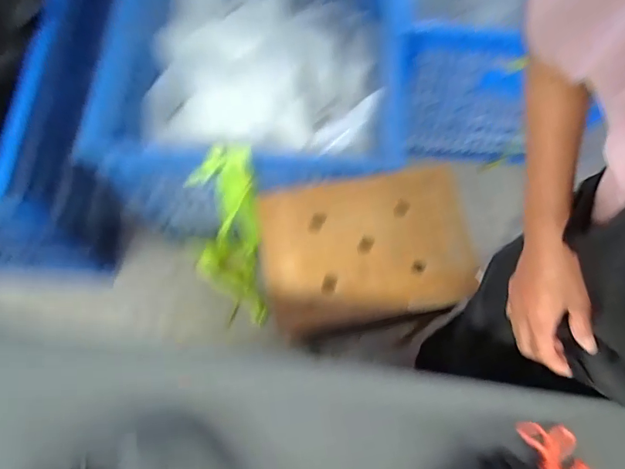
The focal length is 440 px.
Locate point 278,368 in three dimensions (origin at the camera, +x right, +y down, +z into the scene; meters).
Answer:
(-0.031, 0.127, 0.410)

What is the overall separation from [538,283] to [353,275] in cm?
37.7

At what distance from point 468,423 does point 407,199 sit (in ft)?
1.437

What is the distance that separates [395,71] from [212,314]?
0.844 meters

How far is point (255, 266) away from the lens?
1273mm

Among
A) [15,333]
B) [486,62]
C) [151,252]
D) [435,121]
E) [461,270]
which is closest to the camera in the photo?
[15,333]

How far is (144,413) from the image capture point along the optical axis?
0.392 meters

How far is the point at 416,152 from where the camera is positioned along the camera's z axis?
1.401m

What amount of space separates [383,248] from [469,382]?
0.356 meters

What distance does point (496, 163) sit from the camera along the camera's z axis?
4.609 feet

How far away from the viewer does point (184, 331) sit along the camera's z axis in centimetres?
127.5

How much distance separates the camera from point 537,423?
1.337 feet

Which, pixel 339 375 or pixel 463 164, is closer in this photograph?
pixel 339 375

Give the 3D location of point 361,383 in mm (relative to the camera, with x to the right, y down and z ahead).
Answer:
(48, 143, 411)

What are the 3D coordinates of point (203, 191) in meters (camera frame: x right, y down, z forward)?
(-0.261, -0.103, 1.103)

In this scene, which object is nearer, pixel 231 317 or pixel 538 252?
pixel 538 252

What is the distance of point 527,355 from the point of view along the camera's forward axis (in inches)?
15.87

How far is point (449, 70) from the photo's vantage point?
115.4 centimetres

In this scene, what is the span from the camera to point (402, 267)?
745 millimetres

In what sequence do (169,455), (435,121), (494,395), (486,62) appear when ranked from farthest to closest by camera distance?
(435,121), (486,62), (494,395), (169,455)

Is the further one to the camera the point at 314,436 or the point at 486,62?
the point at 486,62

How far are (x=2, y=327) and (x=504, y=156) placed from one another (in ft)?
4.425

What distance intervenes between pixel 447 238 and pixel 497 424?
1.342 feet
